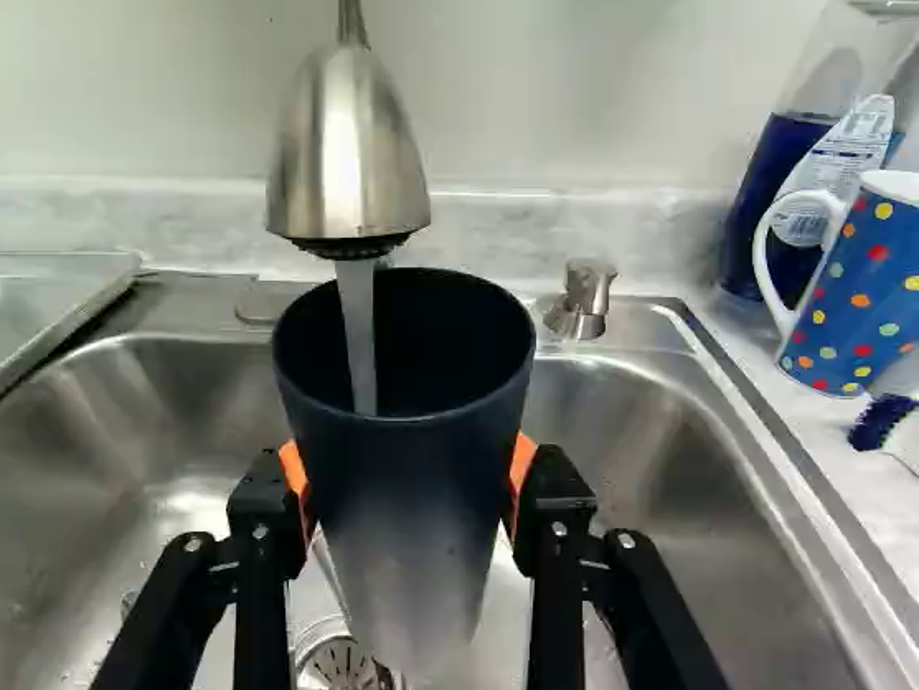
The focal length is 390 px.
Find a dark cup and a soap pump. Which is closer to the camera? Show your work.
Dark cup: pixel (406, 509), depth ≈ 11.0 cm
Soap pump: pixel (584, 296), depth ≈ 32.8 cm
Depths: 11.0 < 32.8
Closer: dark cup
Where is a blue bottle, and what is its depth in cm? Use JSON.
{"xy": [763, 192], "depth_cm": 29.7}
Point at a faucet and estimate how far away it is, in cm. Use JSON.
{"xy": [348, 154], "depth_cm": 11.0}
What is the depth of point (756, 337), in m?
0.340
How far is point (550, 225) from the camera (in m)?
0.389
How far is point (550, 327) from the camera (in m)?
0.355
